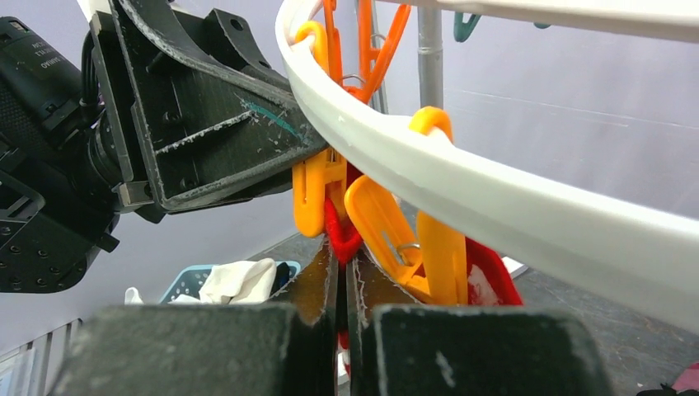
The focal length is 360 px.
The spot at pixel column 453, row 131 further away than the spot at pixel column 77, row 98? Reply YES or NO.
=> YES
The spot at pixel column 224, row 164 further away than the spot at pixel column 683, row 256? Reply YES or NO.
=> YES
The spot at pixel column 147, row 115 further away than the spot at pixel column 22, row 65? Reply YES or NO.
=> NO
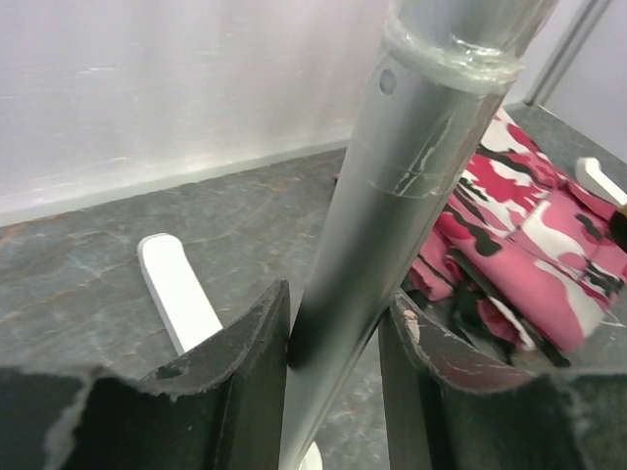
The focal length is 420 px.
The spot at pixel column 38, row 350 further away than the spot at pixel column 8, row 190? Reply YES or NO.
=> NO
The spot at pixel column 403, row 136 further away than the spot at pixel column 298, row 235? Reply YES or NO.
=> NO
